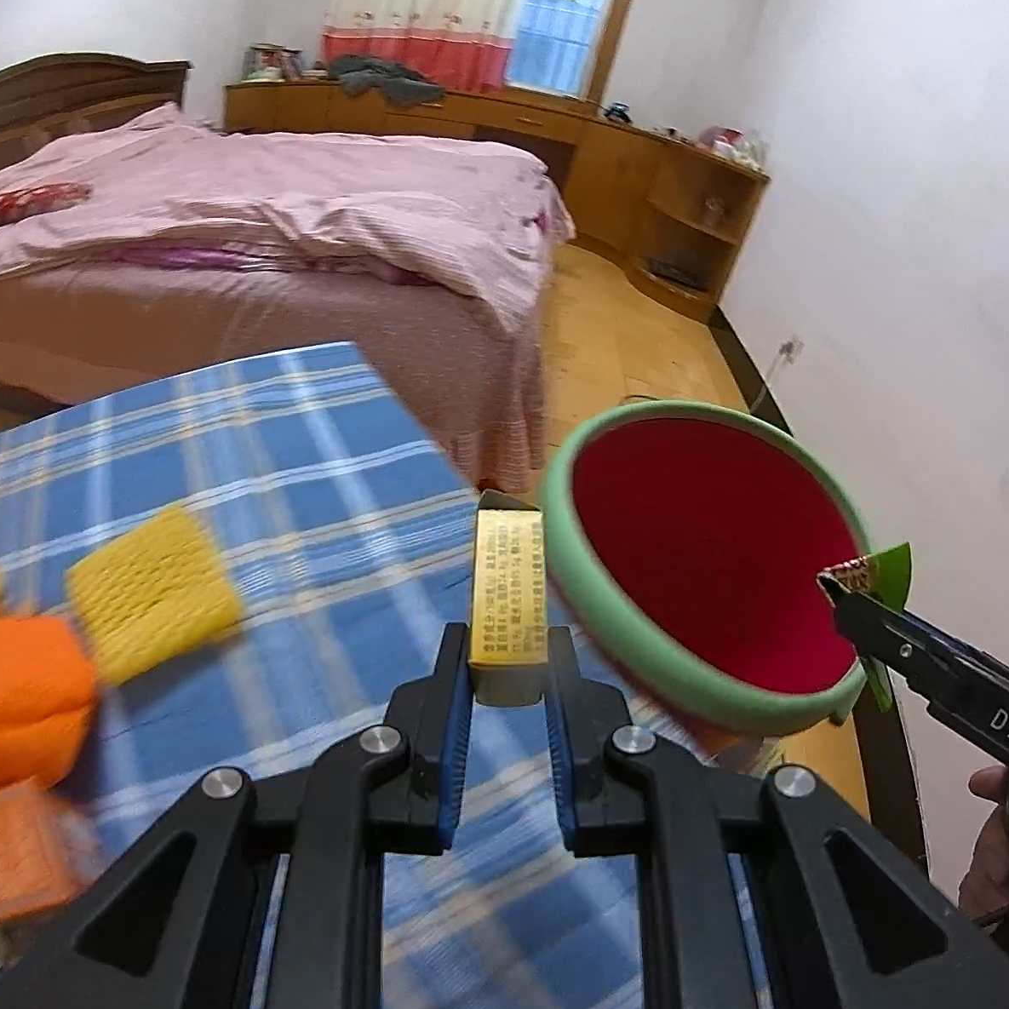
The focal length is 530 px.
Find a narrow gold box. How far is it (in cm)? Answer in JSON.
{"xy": [510, 578], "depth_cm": 10.9}
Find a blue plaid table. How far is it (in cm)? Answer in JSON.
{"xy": [249, 463], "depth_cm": 28.0}
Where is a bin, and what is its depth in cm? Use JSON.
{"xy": [564, 531], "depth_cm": 25.8}
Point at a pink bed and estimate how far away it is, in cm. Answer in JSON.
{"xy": [283, 225], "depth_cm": 70.1}
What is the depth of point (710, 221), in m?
2.139
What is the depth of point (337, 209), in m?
0.690
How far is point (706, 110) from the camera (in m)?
2.429
